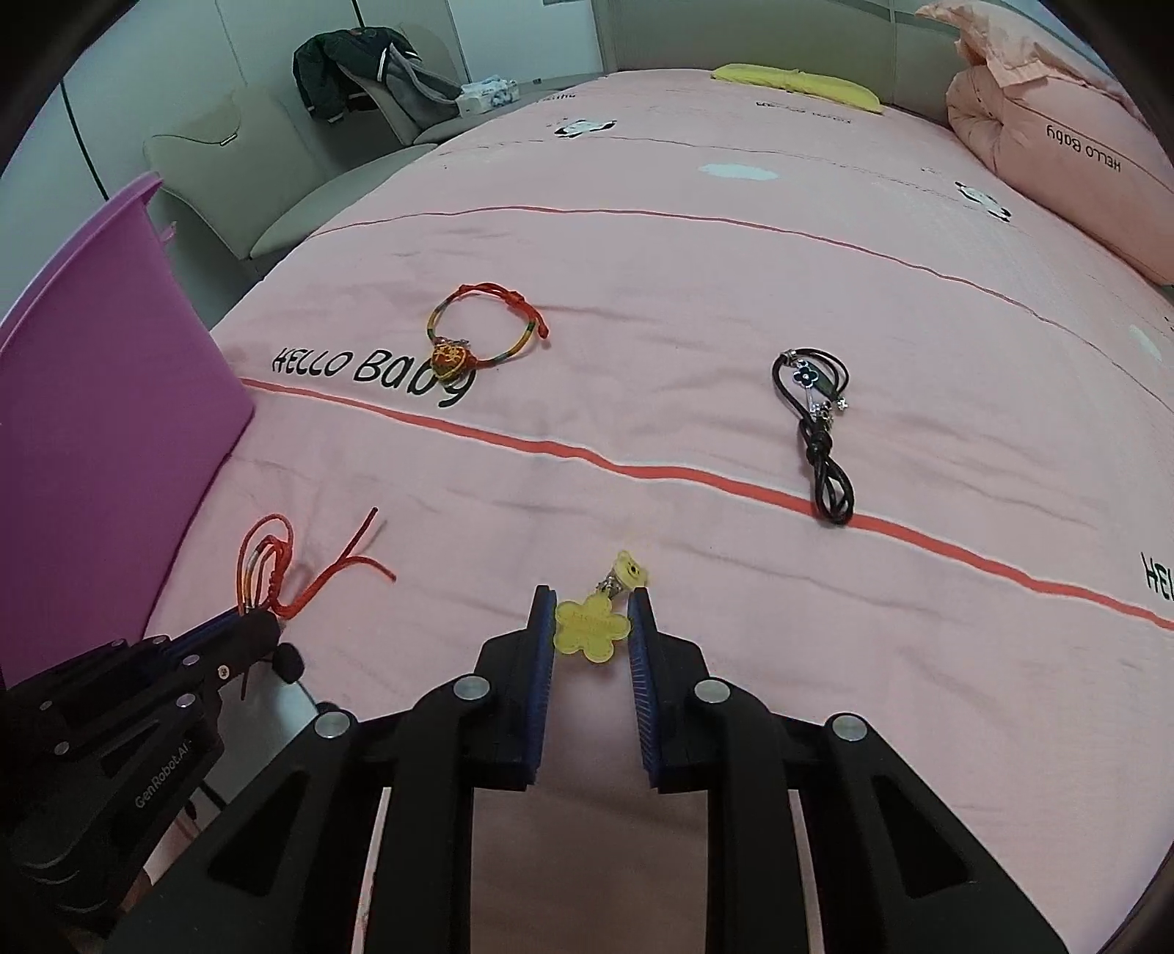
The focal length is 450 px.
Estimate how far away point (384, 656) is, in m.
0.142
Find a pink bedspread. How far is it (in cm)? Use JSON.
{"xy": [919, 279], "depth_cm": 22.3}
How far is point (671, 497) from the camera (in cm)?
16.1
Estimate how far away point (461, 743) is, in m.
0.064
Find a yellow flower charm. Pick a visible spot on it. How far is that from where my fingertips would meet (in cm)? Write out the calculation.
Where the fingertips would meet: at (594, 624), depth: about 12.9 cm
Yellow flower charm: at (588, 627), depth: about 11.1 cm
Ahead = object depth - fingertip depth = 11.1 - 12.9 = -1.8 cm
Right of the fingertips: about -0.2 cm
Down from the fingertips: about -0.4 cm
Distance = sqrt(ahead^2 + right^2 + down^2) = sqrt((-1.8)^2 + (-0.2)^2 + (-0.4)^2) = 1.9 cm
